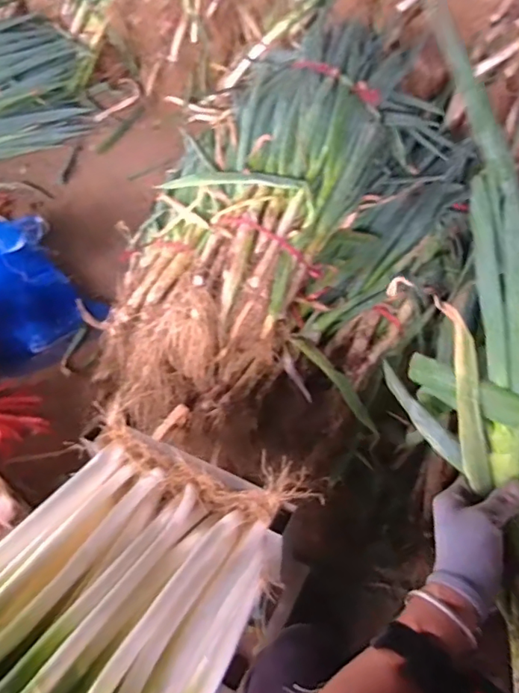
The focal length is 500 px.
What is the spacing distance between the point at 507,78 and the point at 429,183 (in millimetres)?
544

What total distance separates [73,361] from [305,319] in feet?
1.76

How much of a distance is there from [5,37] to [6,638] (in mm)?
2005

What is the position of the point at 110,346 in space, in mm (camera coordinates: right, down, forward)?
(-285, 0, 951)

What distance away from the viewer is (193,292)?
843 millimetres

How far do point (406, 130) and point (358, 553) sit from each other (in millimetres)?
933

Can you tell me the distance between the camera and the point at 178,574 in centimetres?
51.9

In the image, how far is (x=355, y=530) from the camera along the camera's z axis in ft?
2.84

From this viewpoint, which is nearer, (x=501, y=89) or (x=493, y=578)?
(x=493, y=578)

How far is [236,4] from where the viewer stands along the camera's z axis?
164.4 cm

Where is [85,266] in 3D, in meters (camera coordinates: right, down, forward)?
(-0.457, -0.209, 1.308)

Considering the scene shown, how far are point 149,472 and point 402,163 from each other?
2.957 feet

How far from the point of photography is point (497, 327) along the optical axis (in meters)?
0.49

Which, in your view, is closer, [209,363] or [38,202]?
[209,363]

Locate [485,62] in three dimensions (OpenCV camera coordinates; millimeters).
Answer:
(622, -780, 1398)

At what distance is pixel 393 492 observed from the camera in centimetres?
89.9

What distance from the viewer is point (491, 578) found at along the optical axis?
40.4 cm

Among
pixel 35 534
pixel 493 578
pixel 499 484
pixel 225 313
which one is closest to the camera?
pixel 493 578

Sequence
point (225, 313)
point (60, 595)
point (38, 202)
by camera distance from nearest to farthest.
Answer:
point (60, 595) → point (225, 313) → point (38, 202)

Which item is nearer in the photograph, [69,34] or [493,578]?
[493,578]

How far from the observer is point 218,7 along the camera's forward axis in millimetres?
1660

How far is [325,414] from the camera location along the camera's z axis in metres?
0.92

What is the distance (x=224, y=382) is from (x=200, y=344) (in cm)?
7.9
